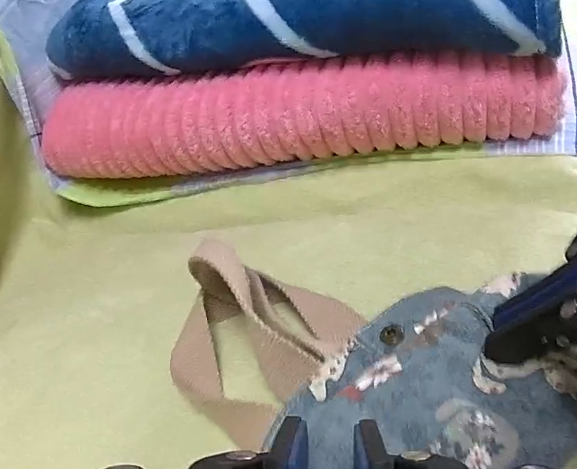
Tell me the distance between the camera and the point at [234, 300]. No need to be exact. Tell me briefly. About 32 centimetres from the camera.
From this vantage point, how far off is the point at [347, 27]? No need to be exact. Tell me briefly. It's 36 centimetres away.
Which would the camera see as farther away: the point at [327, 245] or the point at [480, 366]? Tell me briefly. The more distant is the point at [327, 245].
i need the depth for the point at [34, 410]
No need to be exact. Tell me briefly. Roughly 34 centimetres from the viewpoint.
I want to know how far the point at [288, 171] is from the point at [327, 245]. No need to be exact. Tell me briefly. Around 11 centimetres, point to point.
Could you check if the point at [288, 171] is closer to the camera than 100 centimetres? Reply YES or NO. YES.
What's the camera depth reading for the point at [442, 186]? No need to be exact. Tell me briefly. About 38 centimetres from the camera.
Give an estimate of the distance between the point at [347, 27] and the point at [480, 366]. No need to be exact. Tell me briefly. approx 26 centimetres
